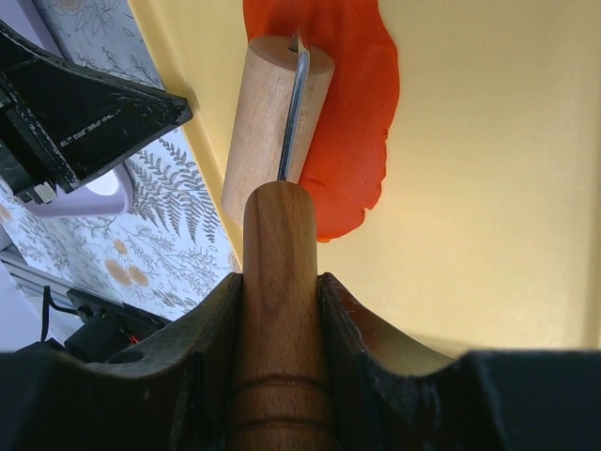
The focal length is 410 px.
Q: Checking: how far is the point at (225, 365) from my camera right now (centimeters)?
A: That's 8.3 cm.
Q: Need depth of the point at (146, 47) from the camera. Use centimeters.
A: About 25.1 cm from the camera.
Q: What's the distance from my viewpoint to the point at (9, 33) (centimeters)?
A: Approximately 17.8 cm.
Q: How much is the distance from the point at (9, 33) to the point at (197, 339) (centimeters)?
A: approx 18.4 cm
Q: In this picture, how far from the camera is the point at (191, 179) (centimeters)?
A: Roughly 30.1 cm.
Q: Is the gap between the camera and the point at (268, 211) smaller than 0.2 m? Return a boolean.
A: true
